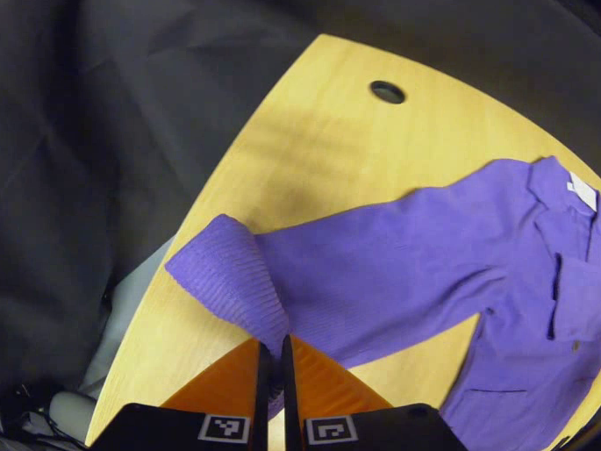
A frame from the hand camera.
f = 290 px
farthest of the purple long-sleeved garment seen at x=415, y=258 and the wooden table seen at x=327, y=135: the wooden table
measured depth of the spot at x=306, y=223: 0.271 m
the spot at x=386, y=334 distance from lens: 0.232 m
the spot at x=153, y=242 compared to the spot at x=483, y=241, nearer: the spot at x=483, y=241
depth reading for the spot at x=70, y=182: 0.459 m
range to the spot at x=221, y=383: 0.087 m
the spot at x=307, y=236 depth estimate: 0.263 m
